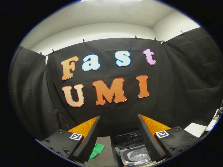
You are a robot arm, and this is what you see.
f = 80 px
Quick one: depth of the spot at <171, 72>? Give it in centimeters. 94.0 cm
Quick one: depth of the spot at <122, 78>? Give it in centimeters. 92.4 cm
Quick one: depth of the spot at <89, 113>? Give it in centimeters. 92.1 cm
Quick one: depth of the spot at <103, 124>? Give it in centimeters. 91.8 cm
